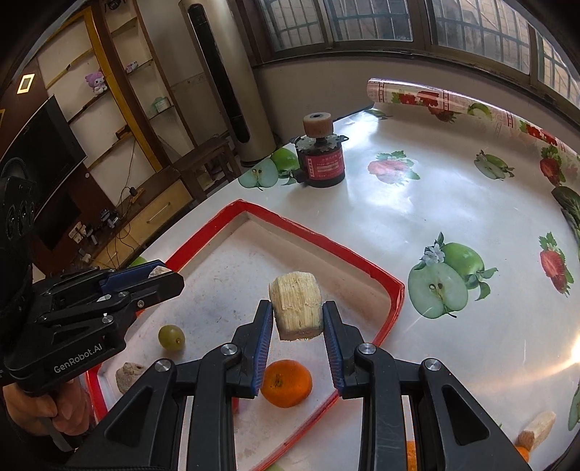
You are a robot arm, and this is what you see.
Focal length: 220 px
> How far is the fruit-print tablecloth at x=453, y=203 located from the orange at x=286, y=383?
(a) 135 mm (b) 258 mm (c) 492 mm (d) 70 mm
b
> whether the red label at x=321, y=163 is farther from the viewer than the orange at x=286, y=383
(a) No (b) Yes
b
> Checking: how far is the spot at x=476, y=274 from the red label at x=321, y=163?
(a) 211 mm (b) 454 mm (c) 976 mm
a
